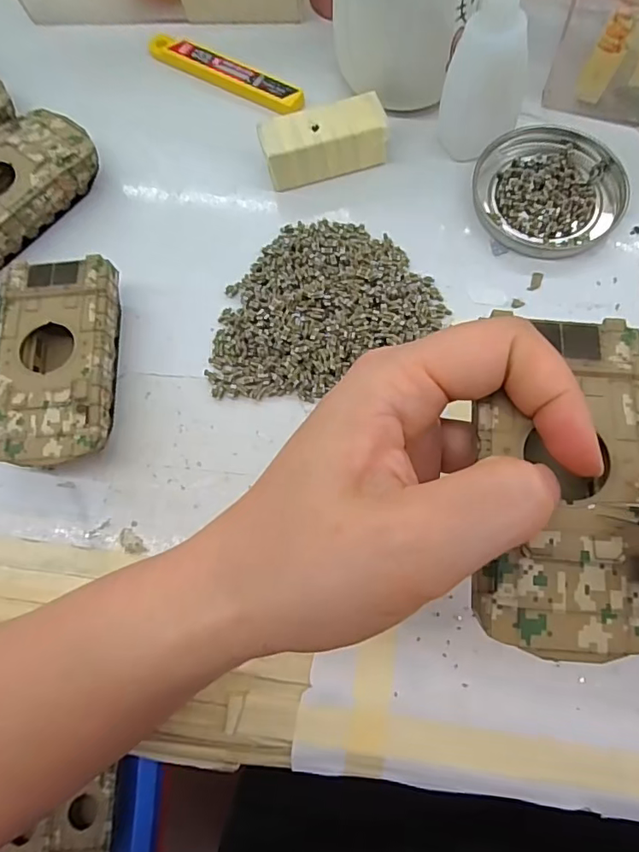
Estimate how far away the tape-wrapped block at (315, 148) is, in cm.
28.0
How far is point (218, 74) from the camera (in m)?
0.30
